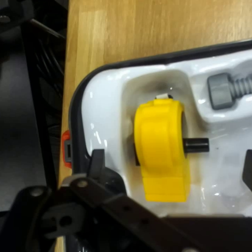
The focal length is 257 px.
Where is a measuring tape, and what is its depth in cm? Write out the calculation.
Pixel: (161, 147)
Edge pixels: (168, 97), (175, 201)
Size in the image = sqrt((175 - 168)**2 + (201 - 97)**2) = 104 px
Actual size ~ 6.0 cm
Depth = focal length * actual size / size in the image = 257 * 6.0 / 104 = 14.8 cm
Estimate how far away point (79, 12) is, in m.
0.220
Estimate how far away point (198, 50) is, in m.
0.146
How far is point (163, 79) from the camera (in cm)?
15.6
